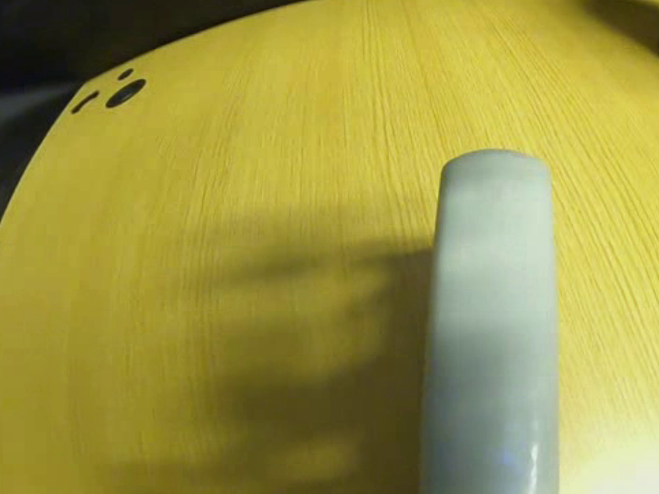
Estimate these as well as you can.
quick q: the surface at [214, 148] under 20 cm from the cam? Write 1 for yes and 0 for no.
0
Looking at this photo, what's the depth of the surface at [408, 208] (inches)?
About 8.6 in from the camera.
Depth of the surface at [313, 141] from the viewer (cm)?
26.4 cm from the camera.
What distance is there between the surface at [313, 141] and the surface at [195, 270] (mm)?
That's roughly 109 mm.
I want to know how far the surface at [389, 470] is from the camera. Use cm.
Its depth is about 15.4 cm.
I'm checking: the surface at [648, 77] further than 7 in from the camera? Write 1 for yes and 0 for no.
1
